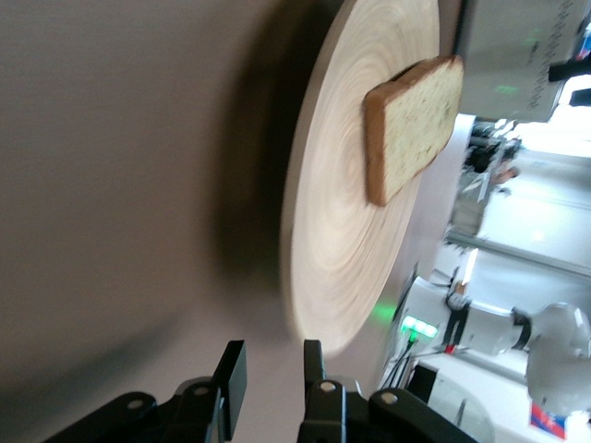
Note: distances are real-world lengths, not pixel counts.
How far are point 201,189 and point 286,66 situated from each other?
3.64 inches

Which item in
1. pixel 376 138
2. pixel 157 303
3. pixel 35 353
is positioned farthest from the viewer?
pixel 376 138

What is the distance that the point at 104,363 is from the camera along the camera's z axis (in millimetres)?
155

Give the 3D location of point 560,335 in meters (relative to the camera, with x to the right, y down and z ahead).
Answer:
(0.542, 0.228, 0.734)

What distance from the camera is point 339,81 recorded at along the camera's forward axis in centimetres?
23.0

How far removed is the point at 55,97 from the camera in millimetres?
112

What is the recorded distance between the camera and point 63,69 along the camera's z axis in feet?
0.37

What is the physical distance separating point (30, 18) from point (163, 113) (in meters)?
0.05

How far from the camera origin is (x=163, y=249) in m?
0.17

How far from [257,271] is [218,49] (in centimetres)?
13.8

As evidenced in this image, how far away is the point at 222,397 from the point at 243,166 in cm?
12.2

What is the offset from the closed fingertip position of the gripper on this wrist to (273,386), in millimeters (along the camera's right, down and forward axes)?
(-12, 84, 161)

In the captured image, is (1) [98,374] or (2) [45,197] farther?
(1) [98,374]

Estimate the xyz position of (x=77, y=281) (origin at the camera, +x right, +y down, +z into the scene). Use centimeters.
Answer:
(-8.4, 2.1, 13.4)

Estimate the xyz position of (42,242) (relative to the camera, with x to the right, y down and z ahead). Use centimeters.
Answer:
(-8.6, 0.6, 12.0)

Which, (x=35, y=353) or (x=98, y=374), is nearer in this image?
(x=35, y=353)

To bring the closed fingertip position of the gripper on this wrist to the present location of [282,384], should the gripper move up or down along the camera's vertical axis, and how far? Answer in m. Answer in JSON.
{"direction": "down", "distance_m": 0.089}

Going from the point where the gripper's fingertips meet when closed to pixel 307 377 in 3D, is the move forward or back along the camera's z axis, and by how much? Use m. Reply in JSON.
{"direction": "back", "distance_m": 0.036}

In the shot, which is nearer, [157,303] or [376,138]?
[157,303]

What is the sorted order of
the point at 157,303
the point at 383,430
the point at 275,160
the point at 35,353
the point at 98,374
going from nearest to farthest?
the point at 383,430 → the point at 35,353 → the point at 98,374 → the point at 157,303 → the point at 275,160

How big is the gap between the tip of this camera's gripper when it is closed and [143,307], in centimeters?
6.7

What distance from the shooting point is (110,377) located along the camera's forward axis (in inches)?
6.29

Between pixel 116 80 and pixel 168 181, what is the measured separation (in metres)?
0.05

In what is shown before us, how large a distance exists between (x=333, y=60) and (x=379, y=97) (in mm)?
122

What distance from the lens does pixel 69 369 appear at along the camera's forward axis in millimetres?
141

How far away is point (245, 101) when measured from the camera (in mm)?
189

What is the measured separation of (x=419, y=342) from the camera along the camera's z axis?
86.6cm
